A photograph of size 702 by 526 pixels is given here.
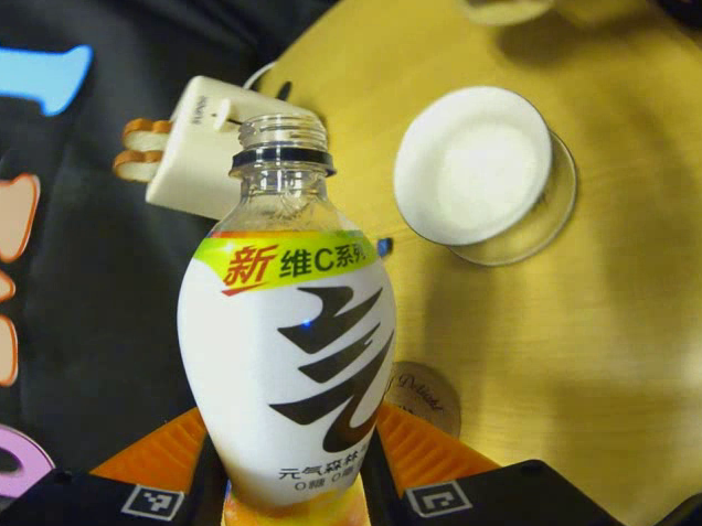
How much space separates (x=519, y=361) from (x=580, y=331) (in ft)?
0.12

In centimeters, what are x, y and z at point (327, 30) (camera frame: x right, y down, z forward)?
(-2.0, -44.0, 47.1)

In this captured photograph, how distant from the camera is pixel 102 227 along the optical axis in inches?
18.37

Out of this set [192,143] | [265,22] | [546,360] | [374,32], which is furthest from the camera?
[265,22]

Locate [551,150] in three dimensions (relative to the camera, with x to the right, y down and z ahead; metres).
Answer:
(0.108, -0.064, 0.156)

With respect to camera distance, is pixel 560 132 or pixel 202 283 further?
pixel 560 132

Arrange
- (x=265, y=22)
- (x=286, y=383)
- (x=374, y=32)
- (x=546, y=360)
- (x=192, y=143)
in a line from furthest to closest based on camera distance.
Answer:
1. (x=265, y=22)
2. (x=374, y=32)
3. (x=192, y=143)
4. (x=546, y=360)
5. (x=286, y=383)

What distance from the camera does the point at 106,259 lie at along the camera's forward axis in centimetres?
46.8

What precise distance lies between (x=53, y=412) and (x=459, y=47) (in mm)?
763

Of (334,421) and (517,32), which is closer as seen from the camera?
(334,421)

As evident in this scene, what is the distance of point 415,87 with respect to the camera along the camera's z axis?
27.7 cm

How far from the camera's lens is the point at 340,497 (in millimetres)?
96

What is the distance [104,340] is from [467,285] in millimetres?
537

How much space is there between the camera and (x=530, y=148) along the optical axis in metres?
0.17

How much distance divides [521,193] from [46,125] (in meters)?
0.68

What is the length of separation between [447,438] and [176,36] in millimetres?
858

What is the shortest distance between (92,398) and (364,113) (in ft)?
2.02

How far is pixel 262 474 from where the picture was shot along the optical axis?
82 mm

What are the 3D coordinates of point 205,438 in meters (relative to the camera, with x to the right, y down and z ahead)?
(-0.045, 0.066, 0.095)

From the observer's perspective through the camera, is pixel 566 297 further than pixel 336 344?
Yes

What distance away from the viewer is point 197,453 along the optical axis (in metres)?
0.09

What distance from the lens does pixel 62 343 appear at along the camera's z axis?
1.323 ft

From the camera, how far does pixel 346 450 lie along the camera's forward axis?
8.8cm
